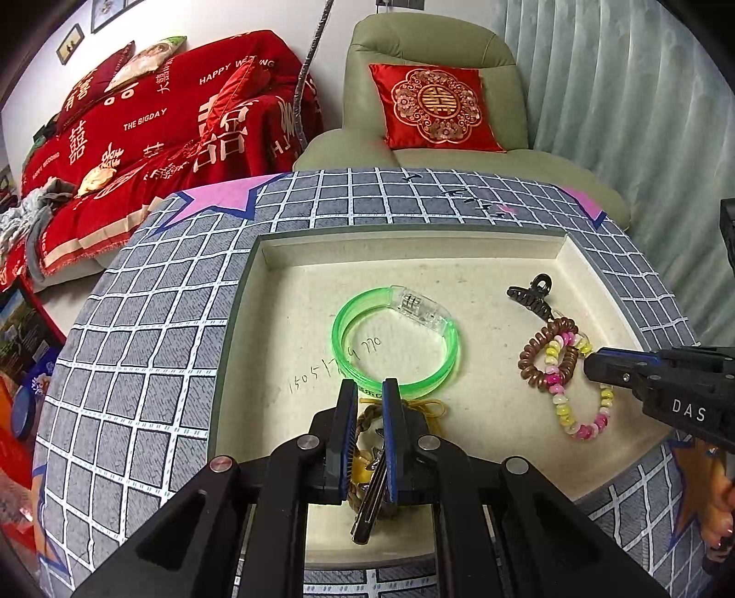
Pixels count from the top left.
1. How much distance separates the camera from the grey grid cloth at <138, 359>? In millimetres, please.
about 164 millimeters
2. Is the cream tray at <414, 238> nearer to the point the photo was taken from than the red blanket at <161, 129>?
yes
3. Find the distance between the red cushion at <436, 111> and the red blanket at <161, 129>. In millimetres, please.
about 1267 millimeters
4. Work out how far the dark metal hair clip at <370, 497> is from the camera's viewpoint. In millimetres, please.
about 106 millimeters
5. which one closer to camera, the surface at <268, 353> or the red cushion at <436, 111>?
the surface at <268, 353>
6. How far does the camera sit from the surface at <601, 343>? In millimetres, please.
about 180 millimeters
